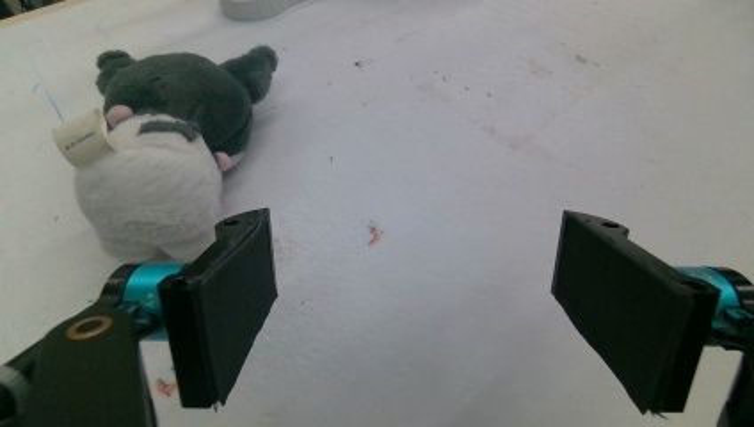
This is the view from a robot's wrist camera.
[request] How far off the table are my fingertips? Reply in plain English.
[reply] The drop is 1.9 inches.
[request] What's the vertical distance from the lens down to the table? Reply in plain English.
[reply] The camera is at 5.6 inches.
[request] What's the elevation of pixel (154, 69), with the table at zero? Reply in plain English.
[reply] Its height is 2.1 inches.
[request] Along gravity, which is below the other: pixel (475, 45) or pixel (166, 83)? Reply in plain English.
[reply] It's pixel (475, 45).
